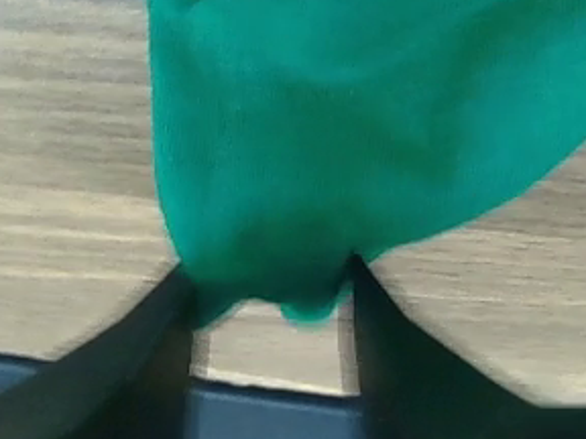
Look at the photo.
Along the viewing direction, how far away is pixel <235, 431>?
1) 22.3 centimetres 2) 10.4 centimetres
1
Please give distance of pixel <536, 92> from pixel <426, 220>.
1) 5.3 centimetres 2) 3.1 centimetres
2
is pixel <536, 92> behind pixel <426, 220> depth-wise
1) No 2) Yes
1
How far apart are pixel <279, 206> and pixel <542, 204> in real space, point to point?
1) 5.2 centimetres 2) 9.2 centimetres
1
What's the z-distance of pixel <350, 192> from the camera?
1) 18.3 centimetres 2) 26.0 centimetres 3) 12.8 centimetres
3
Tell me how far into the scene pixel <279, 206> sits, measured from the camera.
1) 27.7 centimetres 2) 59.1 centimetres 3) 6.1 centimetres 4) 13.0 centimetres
4
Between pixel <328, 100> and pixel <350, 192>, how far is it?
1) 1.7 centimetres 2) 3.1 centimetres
1
